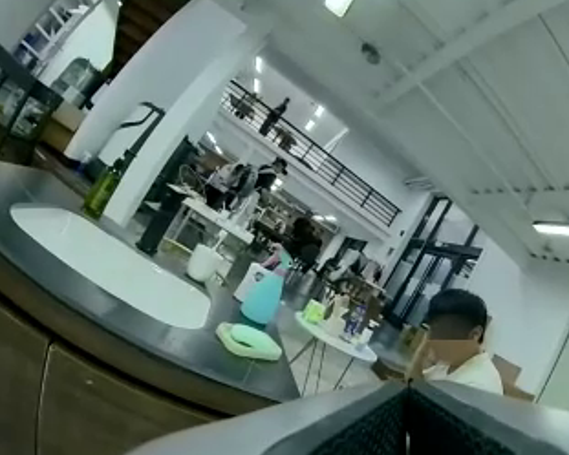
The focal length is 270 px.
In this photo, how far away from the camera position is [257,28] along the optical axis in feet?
8.996

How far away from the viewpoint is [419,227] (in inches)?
196.95

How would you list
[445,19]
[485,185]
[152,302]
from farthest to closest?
[485,185] → [445,19] → [152,302]

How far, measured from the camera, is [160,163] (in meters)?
2.734

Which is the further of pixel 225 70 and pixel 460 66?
pixel 225 70

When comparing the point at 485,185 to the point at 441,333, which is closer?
the point at 441,333

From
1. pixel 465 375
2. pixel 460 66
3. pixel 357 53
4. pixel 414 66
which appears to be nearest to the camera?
pixel 465 375

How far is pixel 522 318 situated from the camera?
303.7 centimetres

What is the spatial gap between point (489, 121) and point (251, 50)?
250.4 centimetres

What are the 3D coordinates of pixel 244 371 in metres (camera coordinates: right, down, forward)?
(-0.079, 0.237, 0.453)

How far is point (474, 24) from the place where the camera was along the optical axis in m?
1.352

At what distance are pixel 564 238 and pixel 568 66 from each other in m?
2.644

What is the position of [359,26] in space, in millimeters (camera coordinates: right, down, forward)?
(530, -1852, 2181)

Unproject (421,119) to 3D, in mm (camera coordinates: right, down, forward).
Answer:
(1438, -1253, 2704)

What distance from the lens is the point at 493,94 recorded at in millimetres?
1694

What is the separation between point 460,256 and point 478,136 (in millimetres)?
2951

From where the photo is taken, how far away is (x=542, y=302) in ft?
9.323

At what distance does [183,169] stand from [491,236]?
14.253ft

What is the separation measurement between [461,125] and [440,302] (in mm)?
2323

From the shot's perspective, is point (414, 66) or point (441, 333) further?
point (414, 66)

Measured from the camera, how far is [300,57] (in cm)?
284.2

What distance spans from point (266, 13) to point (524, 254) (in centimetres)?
506.3

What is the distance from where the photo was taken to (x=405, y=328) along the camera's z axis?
15.817ft
